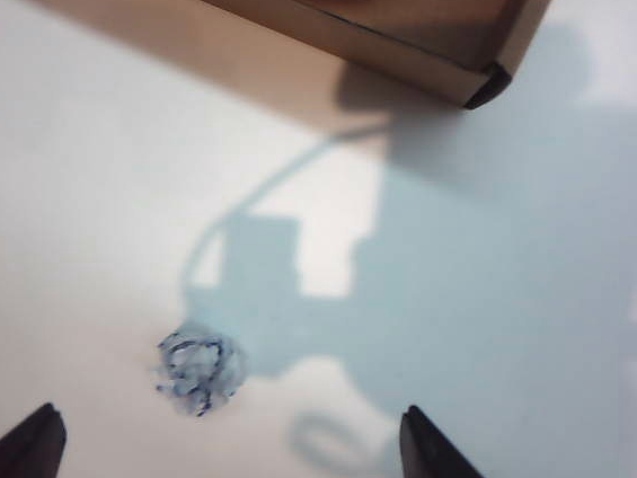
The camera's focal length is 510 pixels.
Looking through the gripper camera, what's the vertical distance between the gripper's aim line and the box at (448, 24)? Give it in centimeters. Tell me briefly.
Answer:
Jog 4.6 cm up.
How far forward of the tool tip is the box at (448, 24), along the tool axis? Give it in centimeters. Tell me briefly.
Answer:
Roughly 13.8 cm ahead of the tips.
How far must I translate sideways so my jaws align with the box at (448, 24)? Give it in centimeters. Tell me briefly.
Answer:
Something like 6.6 cm to the right.
